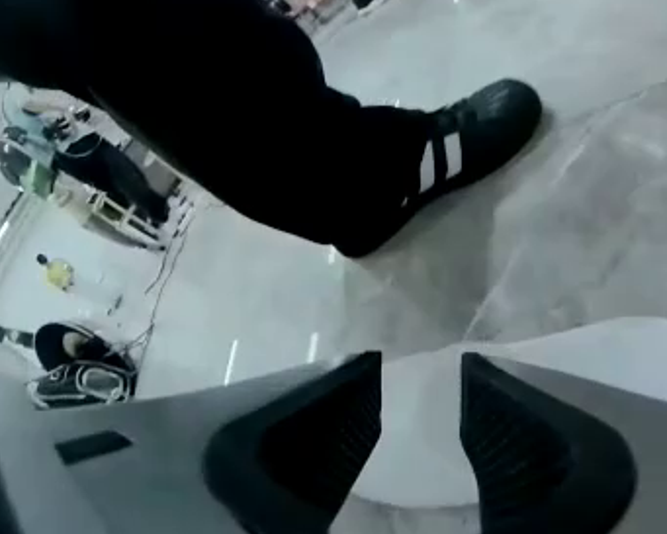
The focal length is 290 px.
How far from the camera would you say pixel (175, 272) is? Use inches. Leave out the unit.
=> 40.8
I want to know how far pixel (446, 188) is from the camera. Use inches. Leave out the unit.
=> 10.3
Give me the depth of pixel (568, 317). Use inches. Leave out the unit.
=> 5.7
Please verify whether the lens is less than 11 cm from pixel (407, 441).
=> Nope
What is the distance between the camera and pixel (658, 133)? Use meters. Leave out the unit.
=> 0.118
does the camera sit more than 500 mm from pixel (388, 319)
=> Nope
